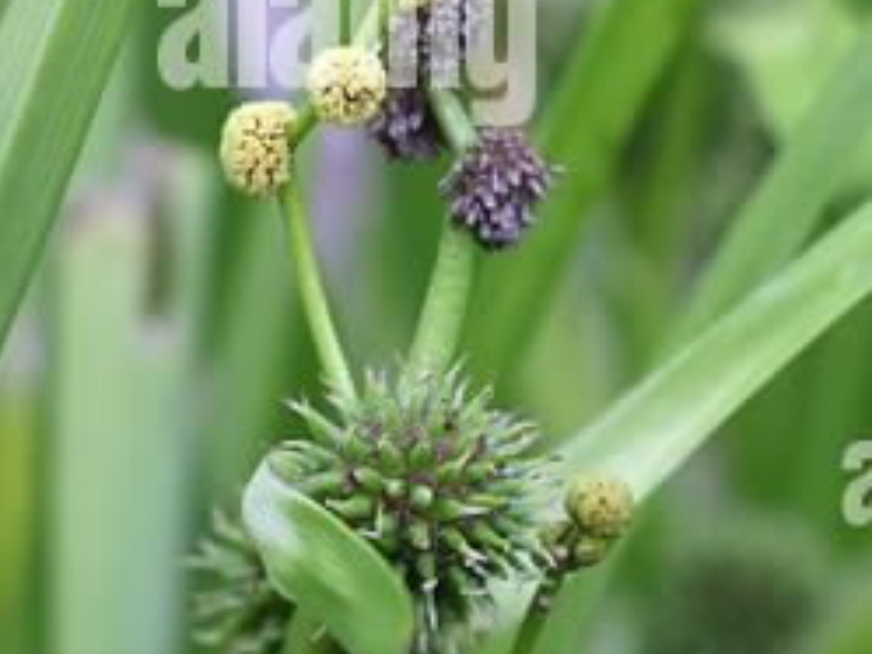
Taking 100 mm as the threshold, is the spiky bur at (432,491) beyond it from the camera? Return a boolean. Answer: true
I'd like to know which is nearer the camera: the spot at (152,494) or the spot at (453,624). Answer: the spot at (453,624)
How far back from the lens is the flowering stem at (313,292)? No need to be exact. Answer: 340 mm
